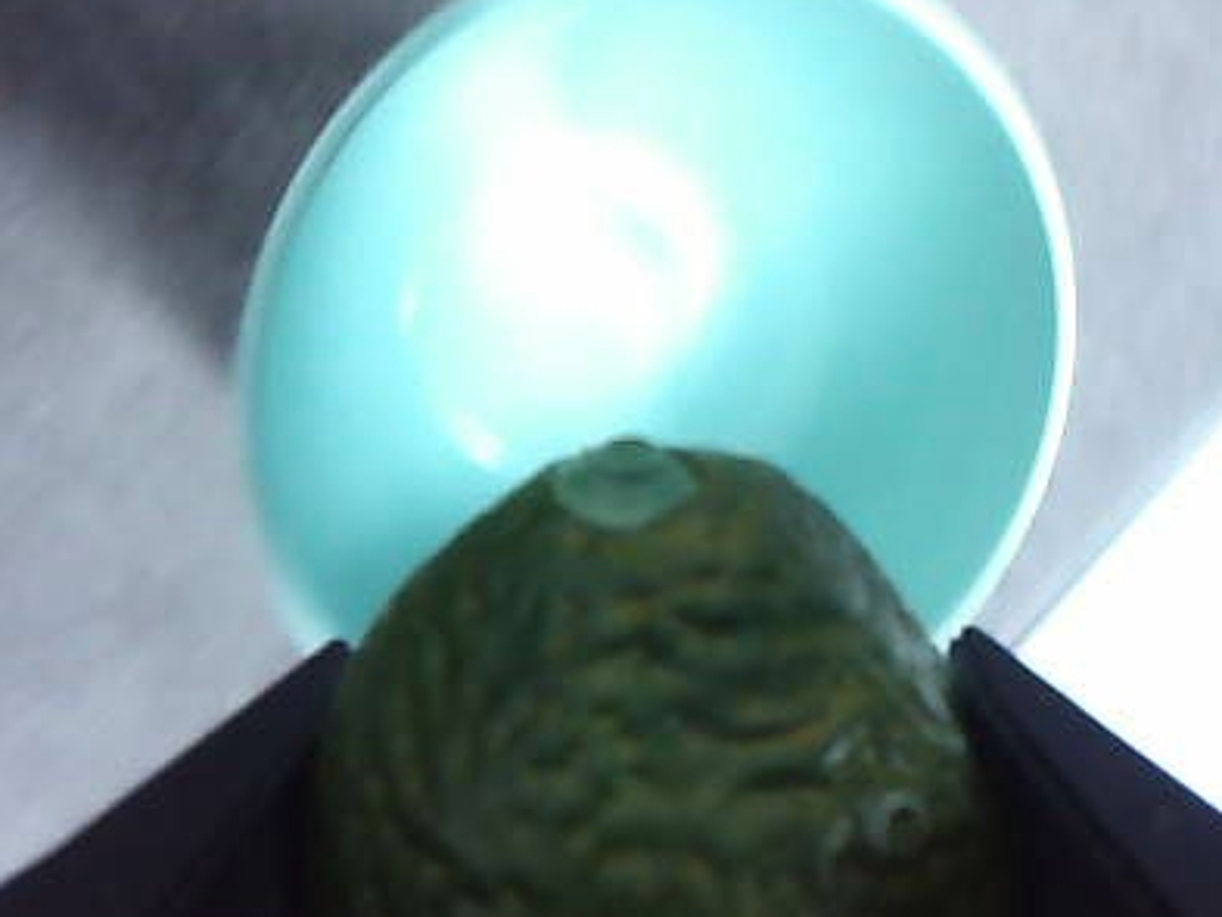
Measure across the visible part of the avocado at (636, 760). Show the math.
Real size ~ 4.5 cm
Edges: (318, 760), (974, 760)
Size in pixels = 974 - 318 = 656 px
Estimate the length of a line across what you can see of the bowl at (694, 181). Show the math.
Real size ~ 11.5 cm
Edges: (252, 285), (1070, 277)
Size in pixels = sqrt((1070 - 252)**2 + (285 - 277)**2) = 818 px
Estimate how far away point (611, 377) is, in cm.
24.5
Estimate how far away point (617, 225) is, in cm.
24.2
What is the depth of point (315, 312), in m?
0.204
